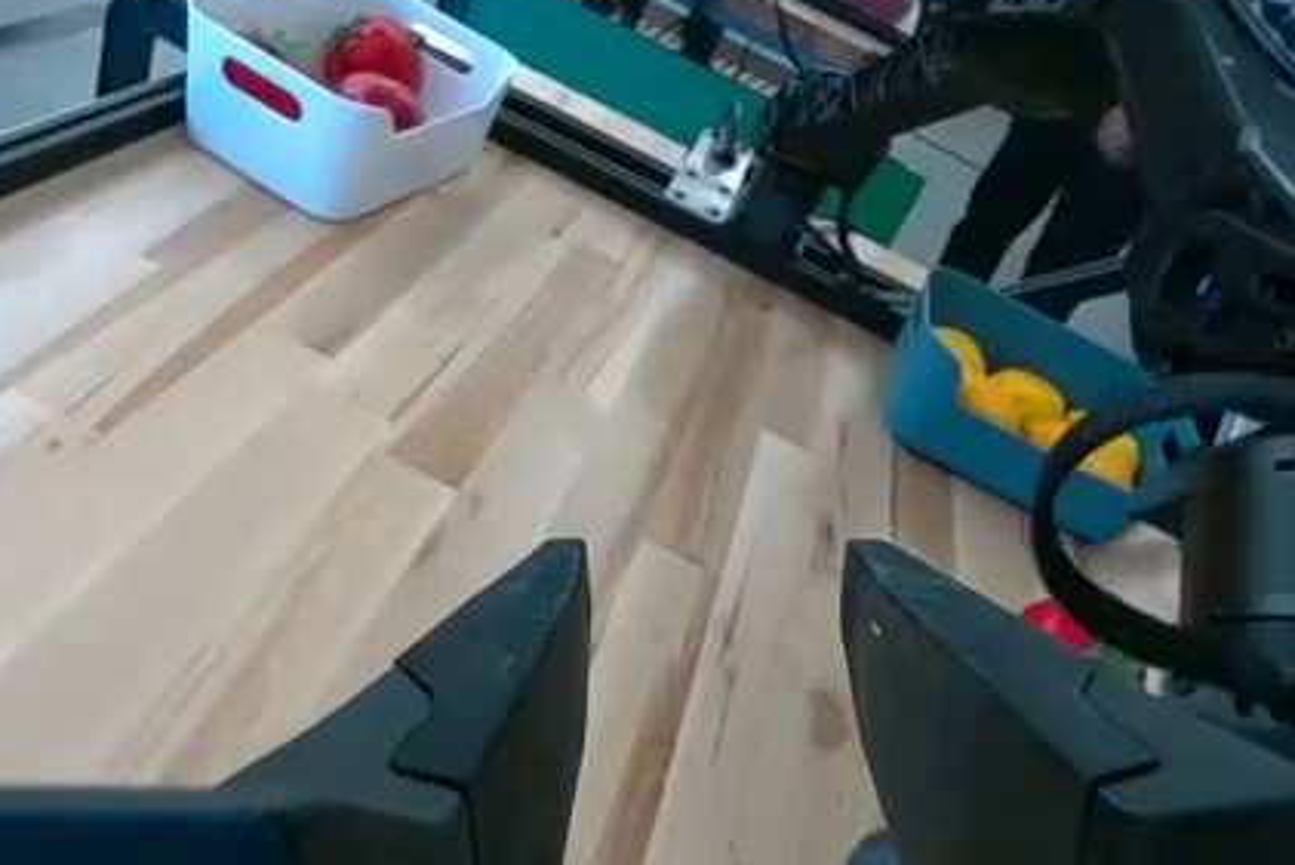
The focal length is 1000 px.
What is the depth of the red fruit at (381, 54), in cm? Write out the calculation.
Physical span ≈ 6.7 cm
Edges: (328, 48), (423, 59)
Span in the image = √((423 - 328)² + (59 - 48)²) = 96 px
Distance = focal length · physical span / span in the image = 1000 · 6.7 / 96 = 69.8 cm
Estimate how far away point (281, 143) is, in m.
0.576
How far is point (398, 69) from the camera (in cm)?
67.6
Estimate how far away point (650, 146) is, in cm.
86.4
